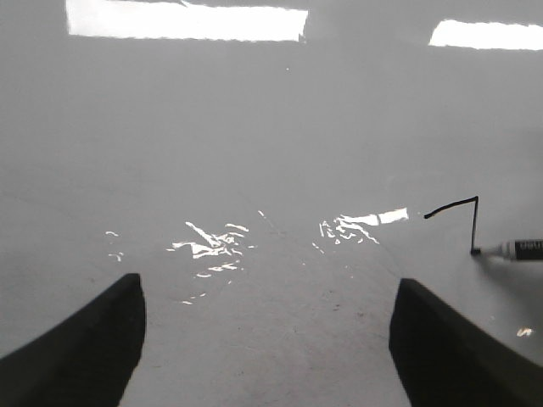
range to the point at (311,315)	255 millimeters.
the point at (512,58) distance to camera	345 millimeters.
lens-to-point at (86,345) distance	78 millimeters.
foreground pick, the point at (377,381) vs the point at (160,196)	The point at (160,196).
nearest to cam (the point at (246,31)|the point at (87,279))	The point at (87,279).
